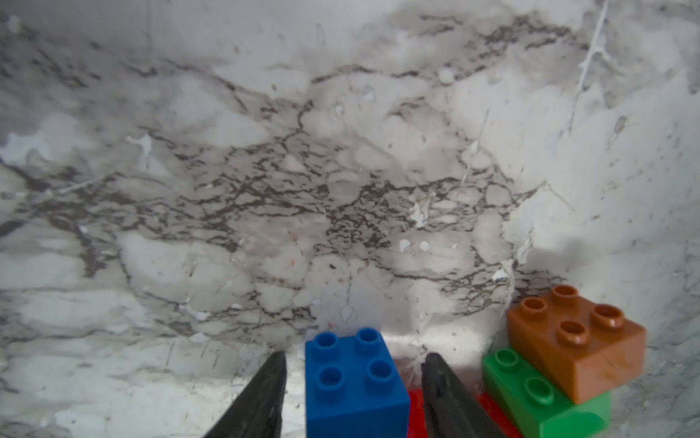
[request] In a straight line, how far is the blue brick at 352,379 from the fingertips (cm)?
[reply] 1.6 cm.
